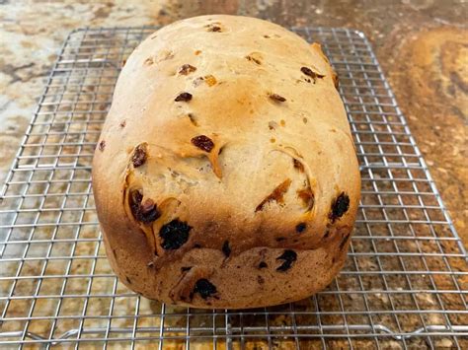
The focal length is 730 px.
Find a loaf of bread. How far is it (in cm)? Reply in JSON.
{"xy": [225, 166], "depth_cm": 37.8}
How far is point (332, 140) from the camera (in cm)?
40.0
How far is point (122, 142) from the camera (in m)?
0.39
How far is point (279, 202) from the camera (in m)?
0.38
